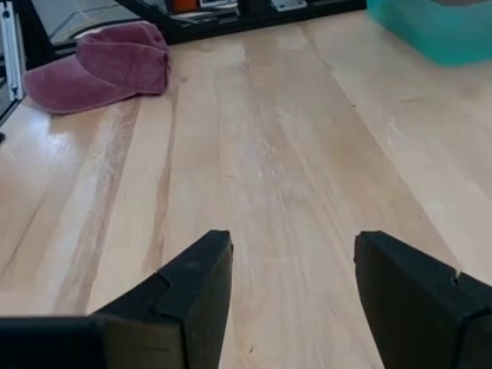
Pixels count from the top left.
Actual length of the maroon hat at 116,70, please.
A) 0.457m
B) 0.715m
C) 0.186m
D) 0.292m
C
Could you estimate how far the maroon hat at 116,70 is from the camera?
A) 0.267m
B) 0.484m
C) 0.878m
B
